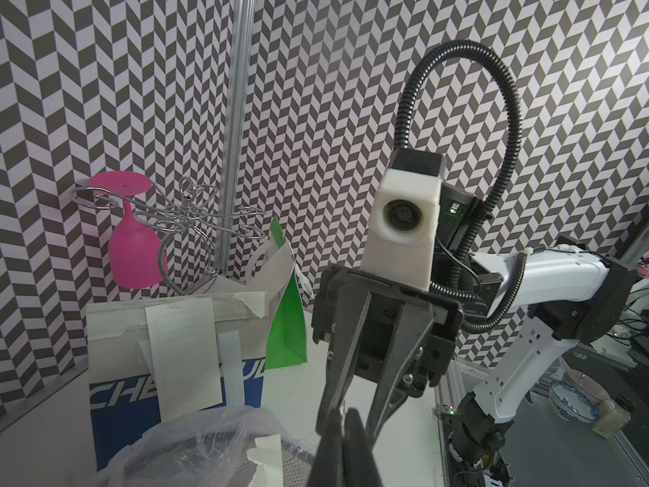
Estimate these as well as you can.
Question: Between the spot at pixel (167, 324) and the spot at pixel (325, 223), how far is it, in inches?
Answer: 20.6 in

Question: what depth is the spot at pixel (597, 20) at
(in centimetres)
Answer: 52.1 cm

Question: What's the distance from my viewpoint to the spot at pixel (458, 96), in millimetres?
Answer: 610 mm

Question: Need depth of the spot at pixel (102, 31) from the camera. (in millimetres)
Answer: 407 mm

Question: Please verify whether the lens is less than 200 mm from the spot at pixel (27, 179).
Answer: no

